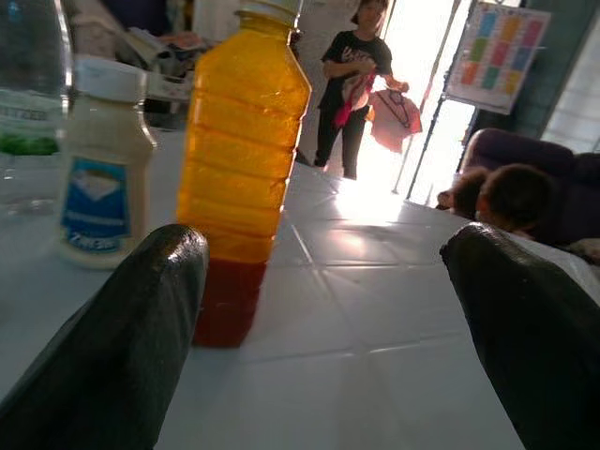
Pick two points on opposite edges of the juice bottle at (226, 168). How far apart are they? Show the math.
Real size ≈ 5.5 cm
Endpoints: (183, 162), (289, 179)
Size in the image = √((289 − 183)² + (179 − 162)²) = 107 px
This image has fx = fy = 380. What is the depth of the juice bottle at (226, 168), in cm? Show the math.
Depth = focal length × real size ÷ size in the image = 380 × 5.5 ÷ 107 = 19.5 cm
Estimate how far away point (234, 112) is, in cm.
18.3
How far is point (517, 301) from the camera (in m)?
0.073
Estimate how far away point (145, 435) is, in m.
0.067
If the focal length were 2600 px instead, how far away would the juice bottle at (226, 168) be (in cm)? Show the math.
Depth = focal length × real size ÷ size in the image = 2600 × 5.5 ÷ 107 = 133.6 cm
